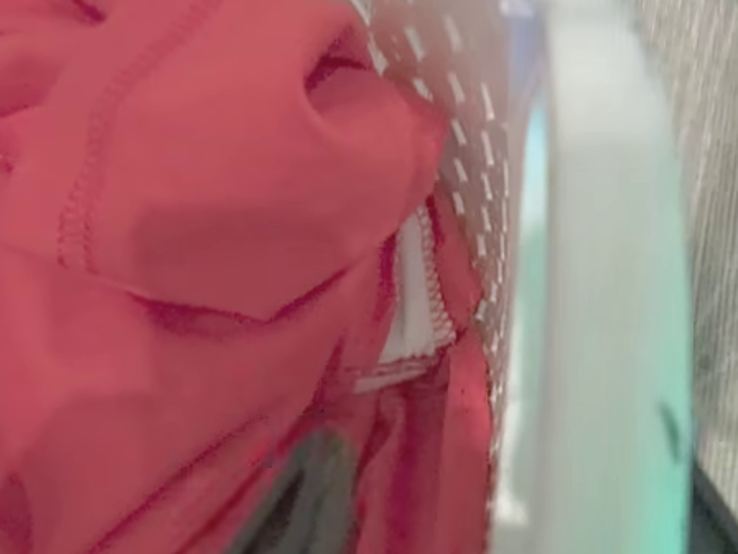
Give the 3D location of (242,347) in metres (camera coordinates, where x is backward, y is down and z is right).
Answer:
(-0.159, 0.013, -0.024)

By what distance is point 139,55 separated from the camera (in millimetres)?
140

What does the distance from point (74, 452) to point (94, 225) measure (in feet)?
0.163

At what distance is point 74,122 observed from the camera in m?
0.140

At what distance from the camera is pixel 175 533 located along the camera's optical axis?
16.8cm

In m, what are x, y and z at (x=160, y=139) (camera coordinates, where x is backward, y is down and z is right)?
(-0.135, -0.022, -0.033)

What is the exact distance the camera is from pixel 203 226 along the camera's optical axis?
140mm

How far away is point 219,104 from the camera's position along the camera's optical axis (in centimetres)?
13.5

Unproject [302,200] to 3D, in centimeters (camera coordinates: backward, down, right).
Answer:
(-14.2, -1.3, -1.1)

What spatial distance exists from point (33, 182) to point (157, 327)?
1.35 inches

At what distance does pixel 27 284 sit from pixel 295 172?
2.42 inches

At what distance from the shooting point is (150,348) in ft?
0.527

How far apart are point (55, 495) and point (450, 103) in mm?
108

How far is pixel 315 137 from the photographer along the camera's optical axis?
13.9 centimetres

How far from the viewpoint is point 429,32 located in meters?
0.143

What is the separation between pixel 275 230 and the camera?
144 millimetres

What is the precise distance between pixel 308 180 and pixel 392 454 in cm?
6.8

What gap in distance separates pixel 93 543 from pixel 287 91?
0.322ft
